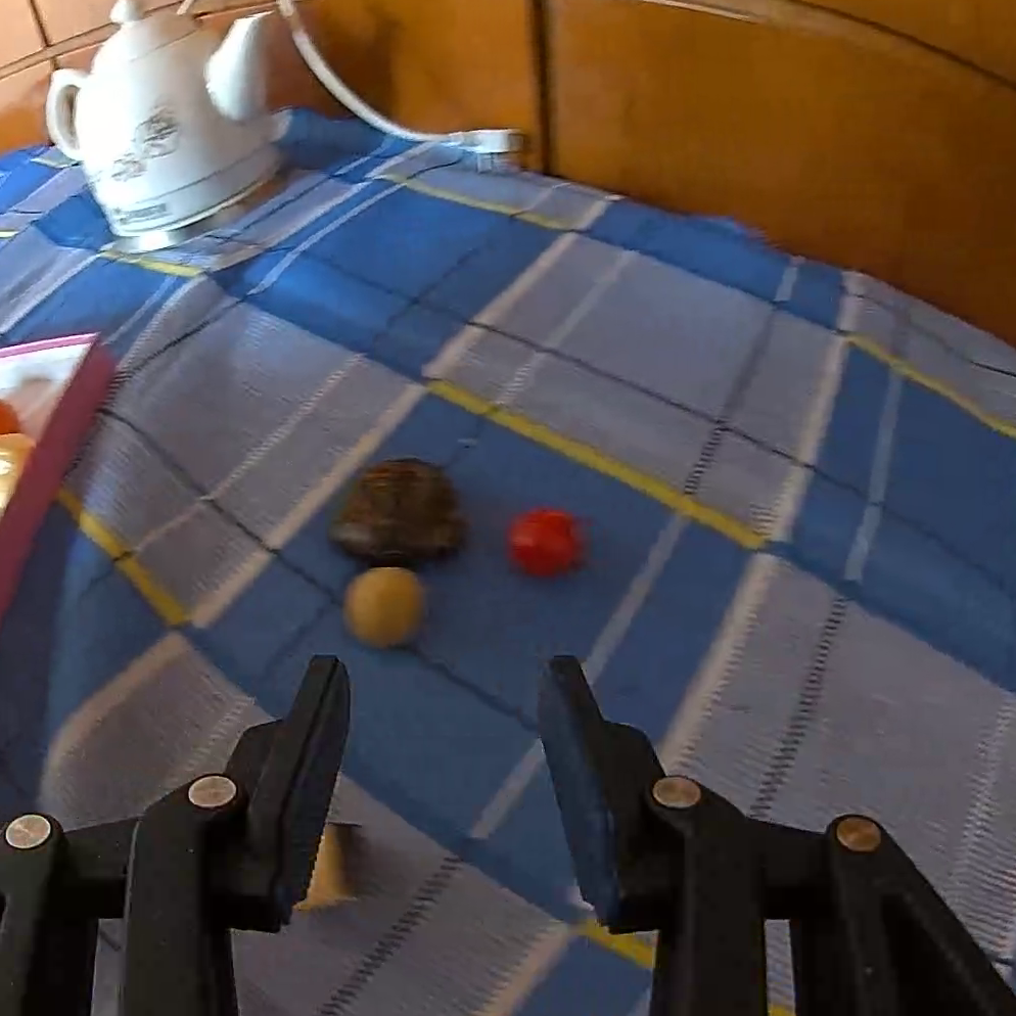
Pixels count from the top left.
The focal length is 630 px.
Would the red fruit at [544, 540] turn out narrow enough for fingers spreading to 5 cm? Yes
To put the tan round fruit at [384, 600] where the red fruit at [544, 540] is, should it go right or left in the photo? Right
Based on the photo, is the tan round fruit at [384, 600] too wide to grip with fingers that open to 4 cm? No
